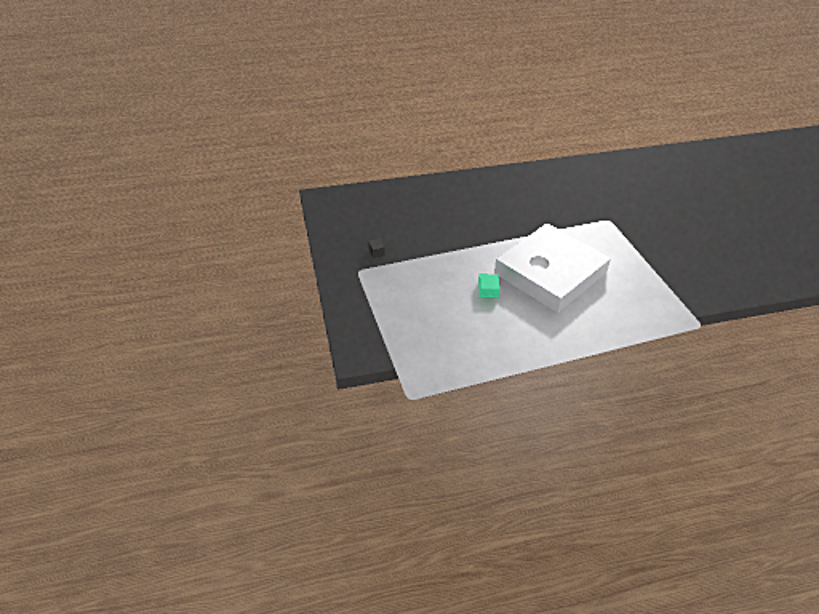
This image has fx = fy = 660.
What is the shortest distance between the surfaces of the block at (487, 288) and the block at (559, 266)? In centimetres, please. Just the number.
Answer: 1.6
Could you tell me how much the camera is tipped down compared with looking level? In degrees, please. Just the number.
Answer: 44
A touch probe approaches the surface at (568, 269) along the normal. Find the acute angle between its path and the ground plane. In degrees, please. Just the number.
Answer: 90
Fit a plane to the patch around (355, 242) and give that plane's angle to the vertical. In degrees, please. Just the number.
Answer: 90
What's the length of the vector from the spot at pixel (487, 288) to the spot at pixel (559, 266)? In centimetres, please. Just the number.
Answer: 14.0
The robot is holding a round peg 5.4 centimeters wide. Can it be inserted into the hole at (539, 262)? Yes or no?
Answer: no
